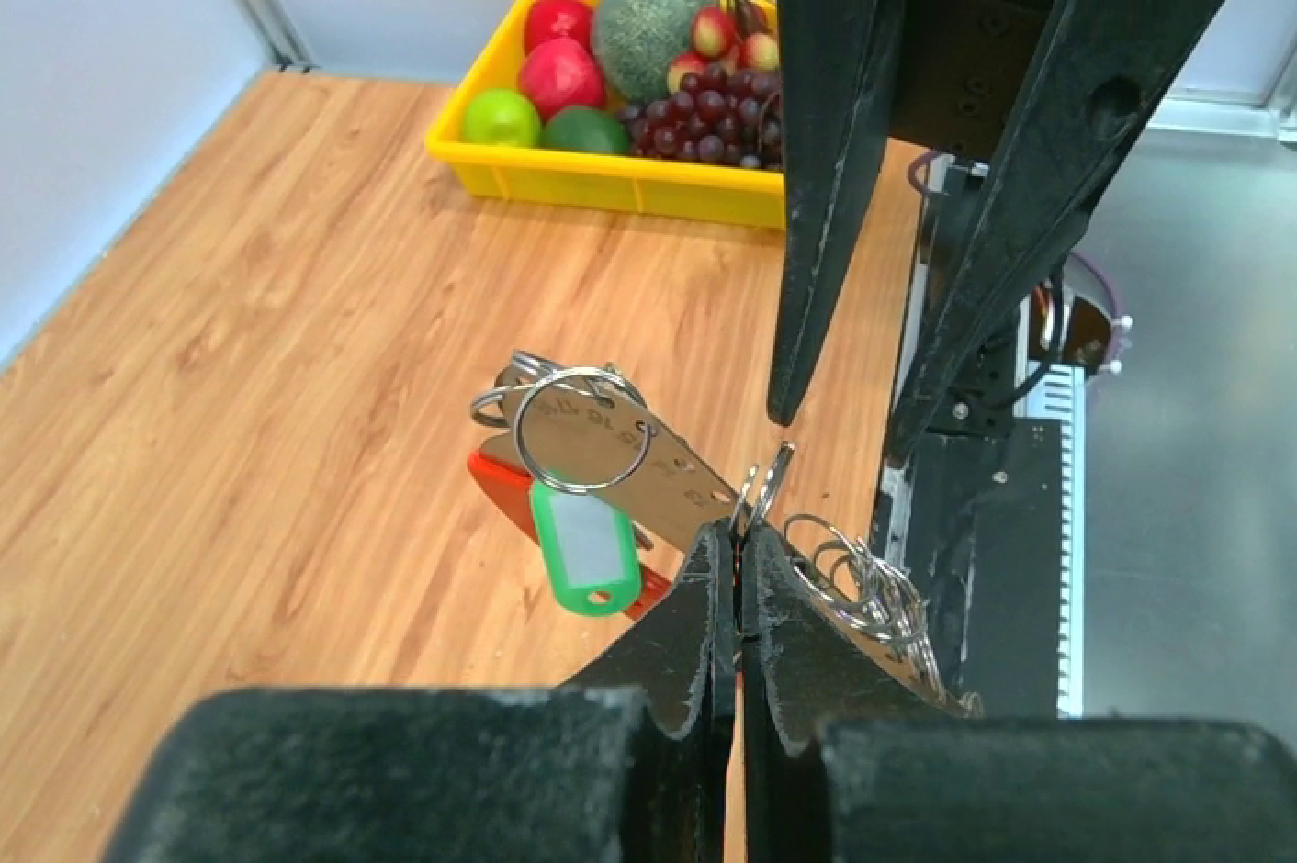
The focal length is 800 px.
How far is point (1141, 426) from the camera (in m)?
0.538
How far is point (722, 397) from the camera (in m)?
0.575
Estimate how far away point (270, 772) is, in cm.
3.1
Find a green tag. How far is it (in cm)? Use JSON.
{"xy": [583, 527], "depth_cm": 14.6}
